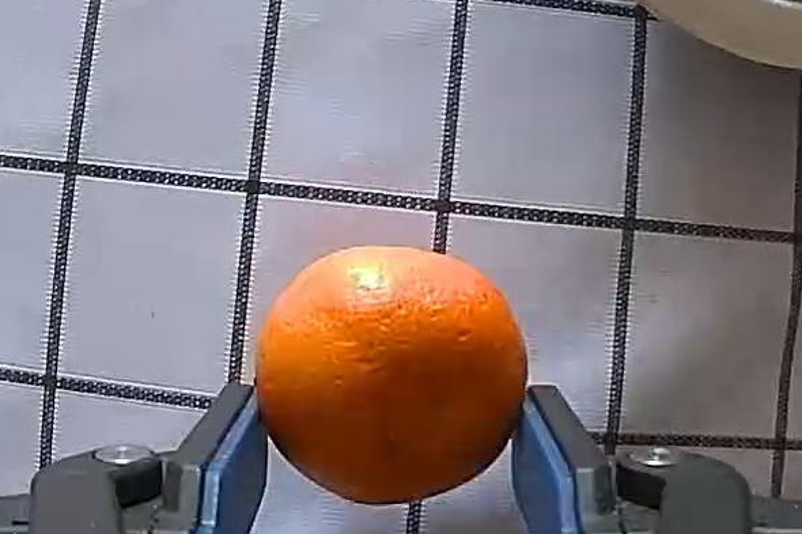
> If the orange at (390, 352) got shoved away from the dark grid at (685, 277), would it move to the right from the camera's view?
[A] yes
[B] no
B
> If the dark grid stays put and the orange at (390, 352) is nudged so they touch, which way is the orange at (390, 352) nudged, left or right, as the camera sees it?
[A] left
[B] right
B
